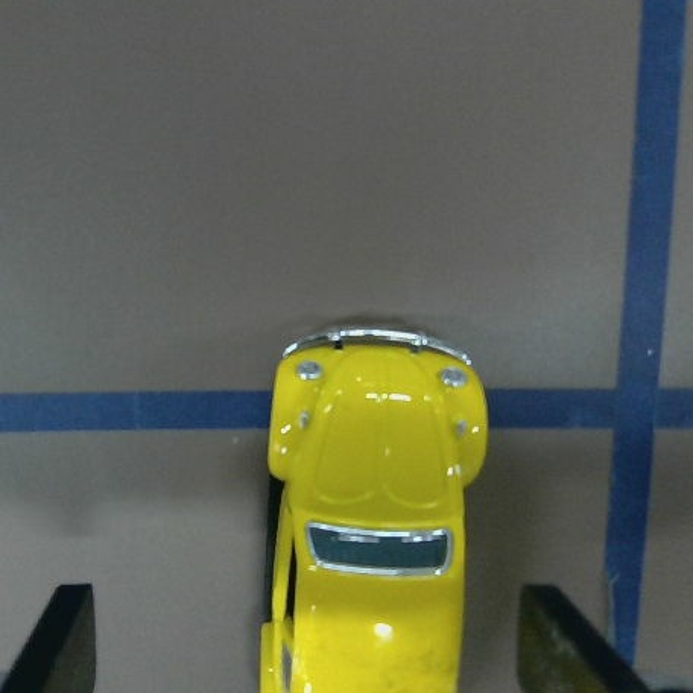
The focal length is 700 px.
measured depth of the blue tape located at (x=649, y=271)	165 mm
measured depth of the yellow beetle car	142 mm
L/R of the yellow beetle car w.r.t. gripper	right
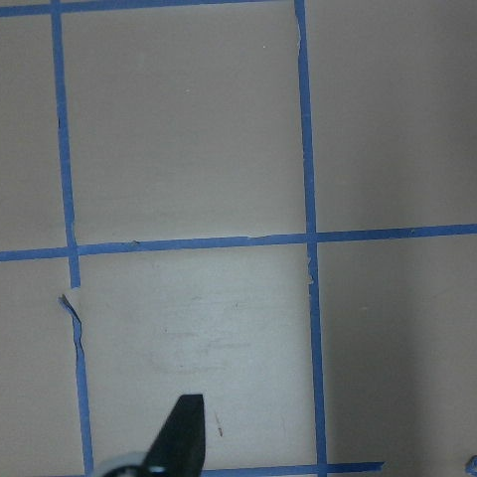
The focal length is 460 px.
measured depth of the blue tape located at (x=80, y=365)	467 mm
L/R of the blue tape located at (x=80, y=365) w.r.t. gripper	left
